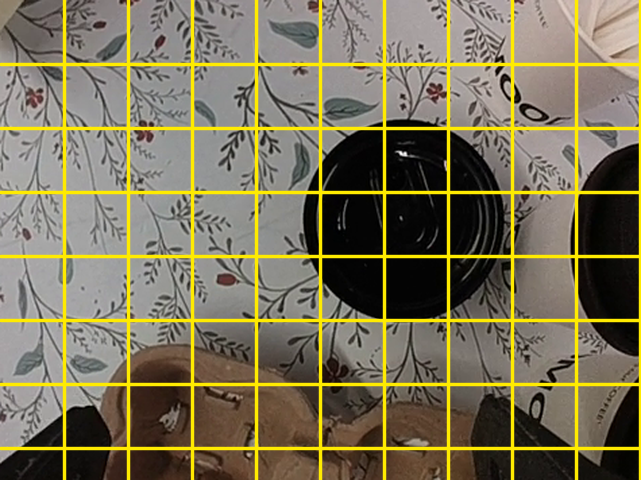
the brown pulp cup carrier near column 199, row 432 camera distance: 23.4 cm
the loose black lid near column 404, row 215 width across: 8.9 cm
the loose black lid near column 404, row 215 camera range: 21.0 cm
